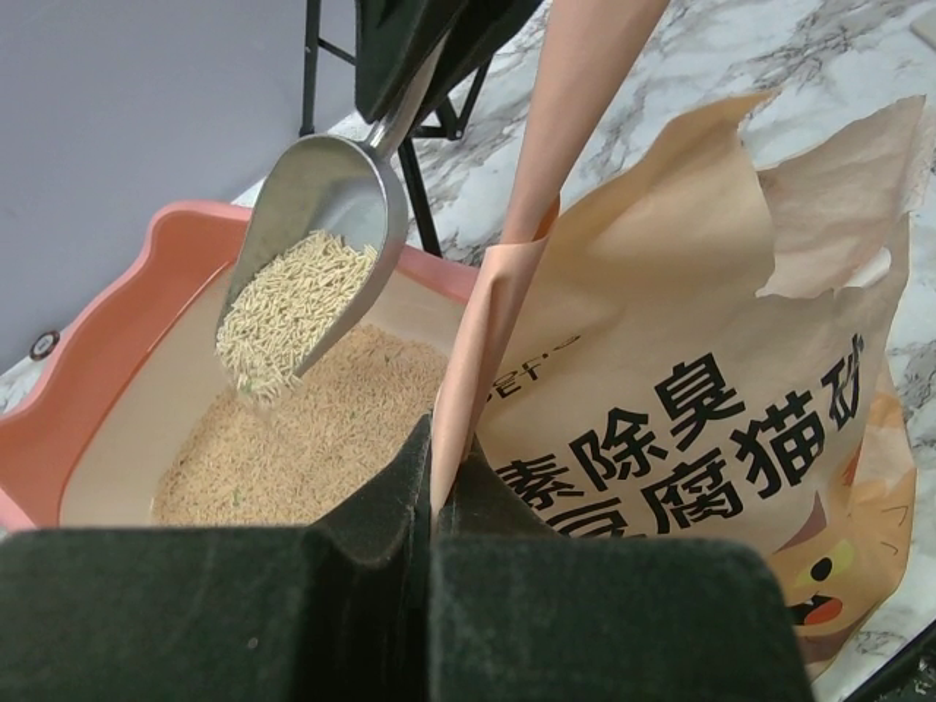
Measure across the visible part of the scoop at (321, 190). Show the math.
Real size ~ 7.2 cm
Edges: (271, 173), (407, 219)
Apparent size = sqrt((407 - 271)**2 + (219 - 173)**2) = 144 px
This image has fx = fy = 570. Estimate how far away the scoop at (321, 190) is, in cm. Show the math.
Distance = focal length * real size / apparent size = 570 * 7.2 / 144 = 28.5 cm
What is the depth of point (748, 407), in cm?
15.8
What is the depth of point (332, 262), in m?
0.28
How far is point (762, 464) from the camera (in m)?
0.16
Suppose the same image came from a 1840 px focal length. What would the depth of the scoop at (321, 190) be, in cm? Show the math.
Distance = focal length * real size / apparent size = 1840 * 7.2 / 144 = 92.0 cm
